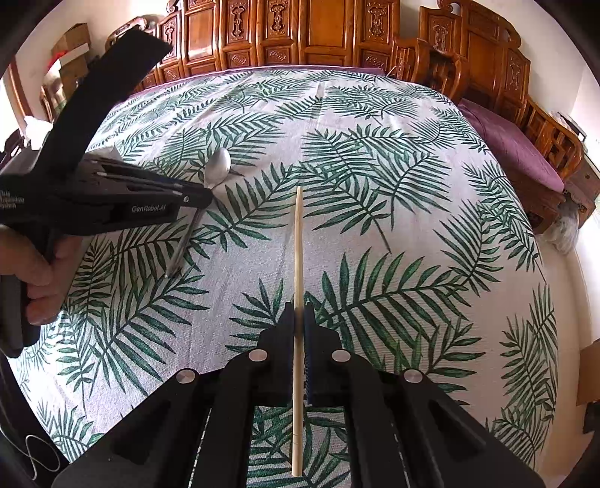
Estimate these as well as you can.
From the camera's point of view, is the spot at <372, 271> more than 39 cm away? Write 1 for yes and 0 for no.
0
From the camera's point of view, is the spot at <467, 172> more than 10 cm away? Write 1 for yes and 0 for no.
1
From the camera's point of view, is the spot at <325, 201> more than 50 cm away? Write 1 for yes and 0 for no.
0
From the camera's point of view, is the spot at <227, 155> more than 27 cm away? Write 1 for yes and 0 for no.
0
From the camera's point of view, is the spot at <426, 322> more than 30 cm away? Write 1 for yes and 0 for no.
0
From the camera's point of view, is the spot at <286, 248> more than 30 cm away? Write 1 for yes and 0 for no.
0
